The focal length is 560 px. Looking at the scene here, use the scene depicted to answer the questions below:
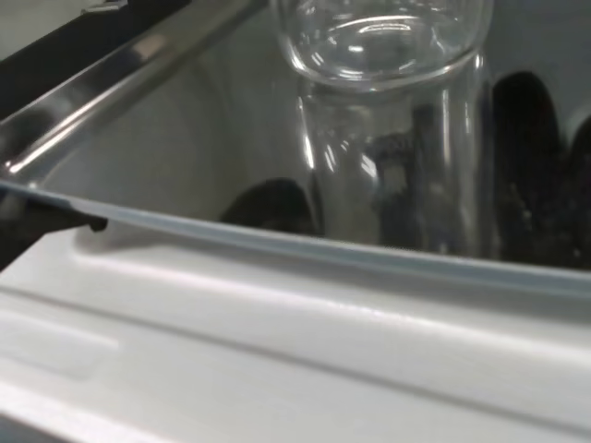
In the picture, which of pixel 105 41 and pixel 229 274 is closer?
pixel 229 274

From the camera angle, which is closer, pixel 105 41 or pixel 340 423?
pixel 340 423

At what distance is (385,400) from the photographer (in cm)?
8.0

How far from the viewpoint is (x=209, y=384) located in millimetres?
87

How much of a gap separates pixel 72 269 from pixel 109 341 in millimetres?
26

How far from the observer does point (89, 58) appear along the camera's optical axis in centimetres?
42.1

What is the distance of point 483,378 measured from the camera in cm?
8.1

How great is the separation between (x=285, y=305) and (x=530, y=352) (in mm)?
39

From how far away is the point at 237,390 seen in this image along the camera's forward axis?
0.085m

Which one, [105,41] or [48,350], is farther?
[105,41]

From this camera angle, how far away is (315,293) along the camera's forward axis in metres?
0.100

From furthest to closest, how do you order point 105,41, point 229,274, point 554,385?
point 105,41, point 229,274, point 554,385

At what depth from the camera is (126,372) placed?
0.092 metres

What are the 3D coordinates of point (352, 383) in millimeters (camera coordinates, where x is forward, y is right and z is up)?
(83, 8, -24)

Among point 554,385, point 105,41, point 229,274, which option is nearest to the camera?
point 554,385

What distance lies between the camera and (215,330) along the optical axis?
9.6cm

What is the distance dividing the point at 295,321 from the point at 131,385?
28 millimetres

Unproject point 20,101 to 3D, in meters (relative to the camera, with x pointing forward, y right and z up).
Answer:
(0.377, -0.183, 0.081)

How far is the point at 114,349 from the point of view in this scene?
0.317 ft

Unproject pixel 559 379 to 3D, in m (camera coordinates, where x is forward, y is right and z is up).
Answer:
(0.078, 0.036, -0.022)

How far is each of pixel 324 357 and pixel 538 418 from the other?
0.101ft
